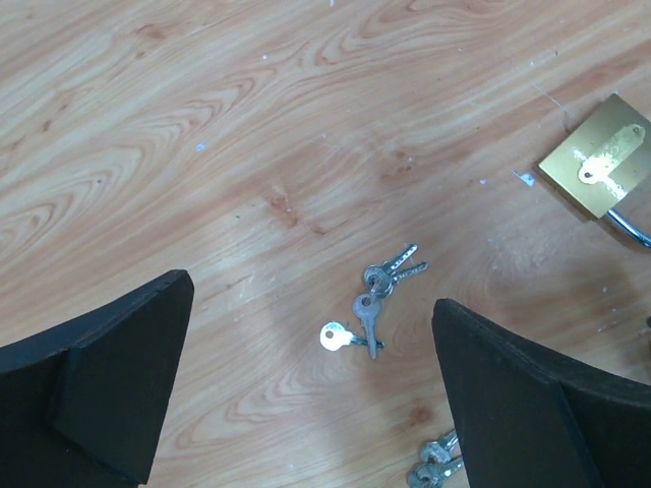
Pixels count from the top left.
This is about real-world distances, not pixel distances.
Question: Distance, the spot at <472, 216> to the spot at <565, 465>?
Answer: Close to 242 mm.

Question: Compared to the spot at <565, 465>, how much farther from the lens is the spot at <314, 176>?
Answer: Just about 243 mm.

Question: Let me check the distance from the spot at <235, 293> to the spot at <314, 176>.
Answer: Roughly 101 mm in a straight line.

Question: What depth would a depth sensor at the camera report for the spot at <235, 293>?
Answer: The camera is 313 mm from the spot at <235, 293>.

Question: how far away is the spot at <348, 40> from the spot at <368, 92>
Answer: It comes to 43 mm.

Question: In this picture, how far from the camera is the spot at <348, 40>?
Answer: Roughly 324 mm from the viewpoint.

